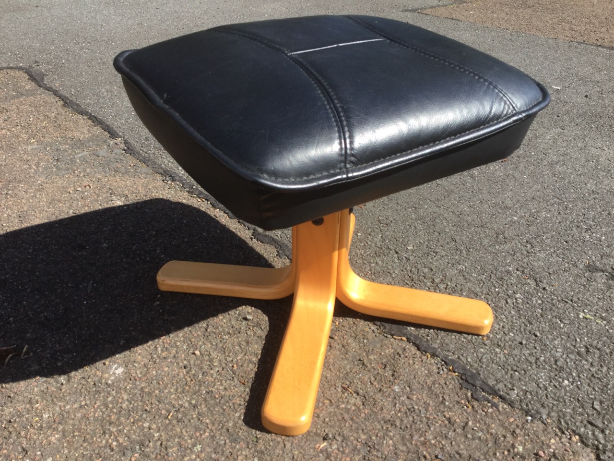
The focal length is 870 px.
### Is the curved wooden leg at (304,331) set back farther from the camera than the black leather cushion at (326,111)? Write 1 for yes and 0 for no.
1

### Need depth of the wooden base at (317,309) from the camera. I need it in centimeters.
~113.4 cm

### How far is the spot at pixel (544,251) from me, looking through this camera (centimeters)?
~131.5 cm

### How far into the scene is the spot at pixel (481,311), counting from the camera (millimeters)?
~1150 mm

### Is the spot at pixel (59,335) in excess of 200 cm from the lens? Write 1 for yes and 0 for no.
0

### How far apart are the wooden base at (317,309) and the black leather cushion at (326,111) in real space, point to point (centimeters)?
~34.5 cm

